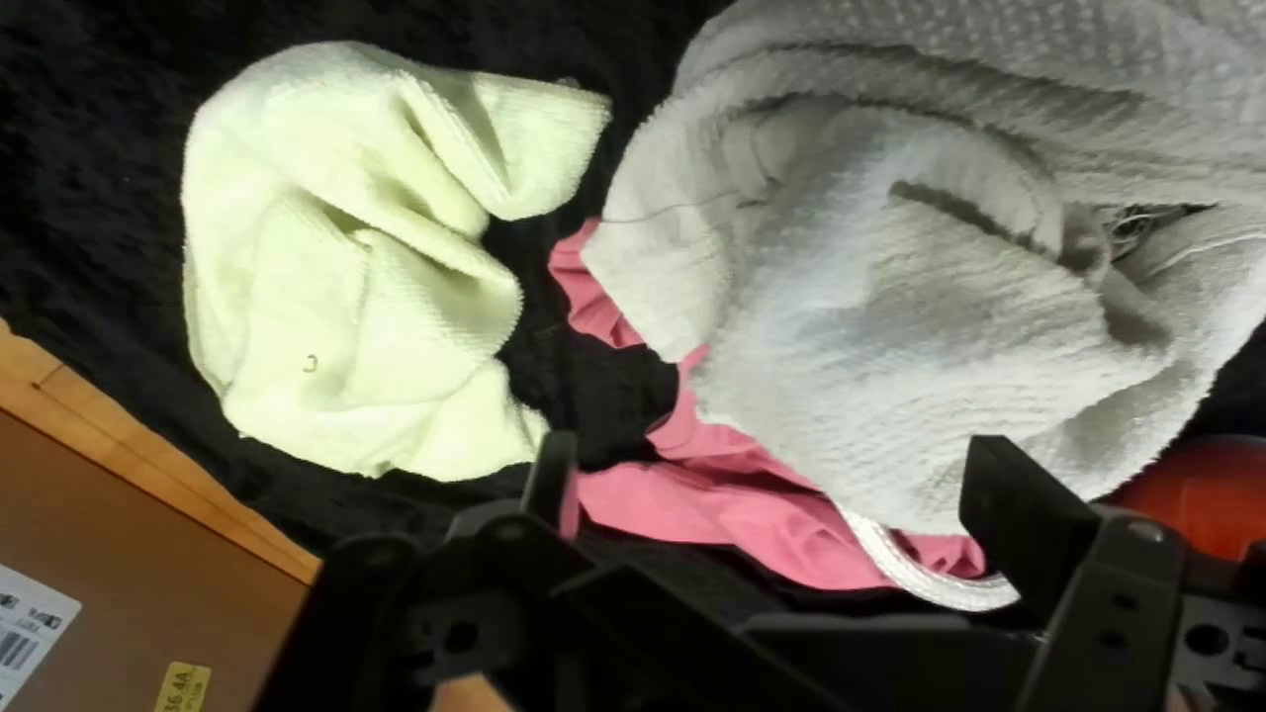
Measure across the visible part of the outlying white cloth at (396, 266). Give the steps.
Real size ≈ 14.7 cm
Edge pixels: (186, 224), (519, 291)
Size in pixels = √((519 − 186)² + (291 − 224)²) = 340 px
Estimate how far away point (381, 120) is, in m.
0.257
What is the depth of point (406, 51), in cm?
28.1
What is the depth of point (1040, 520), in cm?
13.1
